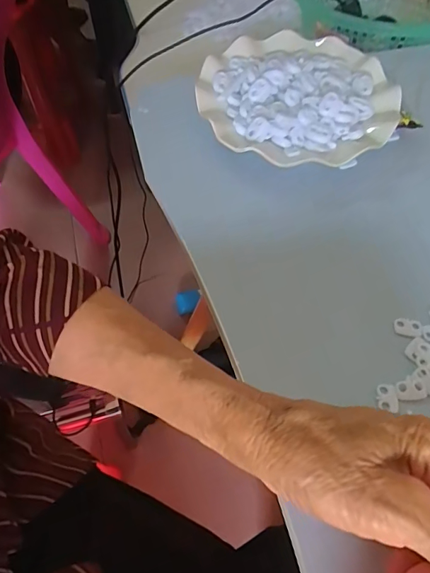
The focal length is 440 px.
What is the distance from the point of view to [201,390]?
0.215 m

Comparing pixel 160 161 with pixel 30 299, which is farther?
pixel 160 161

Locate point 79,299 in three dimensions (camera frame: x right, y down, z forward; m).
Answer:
(-0.079, 0.008, 0.256)

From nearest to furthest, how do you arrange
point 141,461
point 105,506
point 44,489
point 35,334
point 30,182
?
1. point 35,334
2. point 44,489
3. point 105,506
4. point 141,461
5. point 30,182

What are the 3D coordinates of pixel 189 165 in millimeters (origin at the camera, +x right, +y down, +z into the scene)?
(-25, -117, 423)

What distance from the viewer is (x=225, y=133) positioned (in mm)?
369

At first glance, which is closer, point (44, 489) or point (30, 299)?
point (30, 299)

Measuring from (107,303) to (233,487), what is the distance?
2.623ft

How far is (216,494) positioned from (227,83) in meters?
0.822

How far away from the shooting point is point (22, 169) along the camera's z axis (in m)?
1.294

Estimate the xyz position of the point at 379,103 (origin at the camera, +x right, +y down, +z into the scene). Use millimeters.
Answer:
(147, -163, 390)

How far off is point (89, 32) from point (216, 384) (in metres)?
2.348

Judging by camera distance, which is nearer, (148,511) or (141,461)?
(148,511)

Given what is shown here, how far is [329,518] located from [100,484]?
0.354 m

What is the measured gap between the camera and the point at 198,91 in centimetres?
39.0

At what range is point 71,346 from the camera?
251 mm

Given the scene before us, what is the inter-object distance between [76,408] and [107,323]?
612 mm

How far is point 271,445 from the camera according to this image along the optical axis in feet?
0.624

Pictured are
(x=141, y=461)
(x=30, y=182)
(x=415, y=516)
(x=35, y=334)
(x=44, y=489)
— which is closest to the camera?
(x=415, y=516)

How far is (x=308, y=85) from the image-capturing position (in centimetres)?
39.5

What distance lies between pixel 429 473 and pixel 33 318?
21.7 centimetres

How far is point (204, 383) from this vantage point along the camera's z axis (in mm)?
214

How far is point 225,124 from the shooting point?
0.375m
